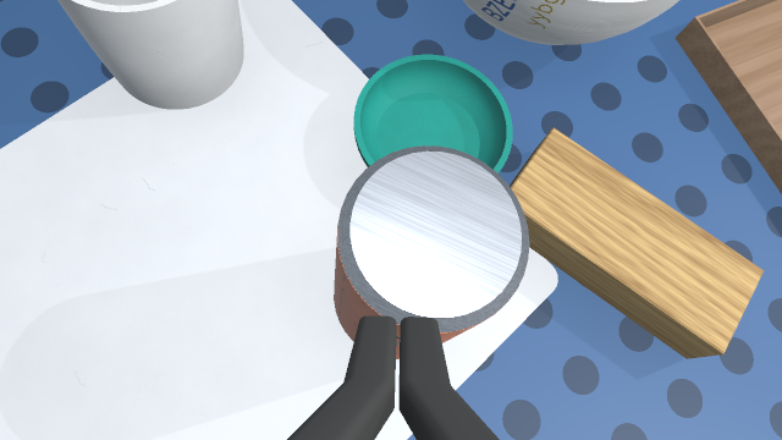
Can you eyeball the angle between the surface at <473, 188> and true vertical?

90 degrees

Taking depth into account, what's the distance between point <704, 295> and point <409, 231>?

18.7 centimetres

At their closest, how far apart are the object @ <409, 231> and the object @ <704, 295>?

3.7 centimetres

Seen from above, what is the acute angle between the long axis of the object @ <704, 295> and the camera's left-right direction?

36 degrees

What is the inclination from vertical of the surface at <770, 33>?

90 degrees

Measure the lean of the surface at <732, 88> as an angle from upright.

0 degrees

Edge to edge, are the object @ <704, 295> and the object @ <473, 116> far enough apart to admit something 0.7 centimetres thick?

yes

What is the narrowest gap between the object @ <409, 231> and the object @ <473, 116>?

1.6 centimetres

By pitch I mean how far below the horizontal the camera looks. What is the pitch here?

71 degrees

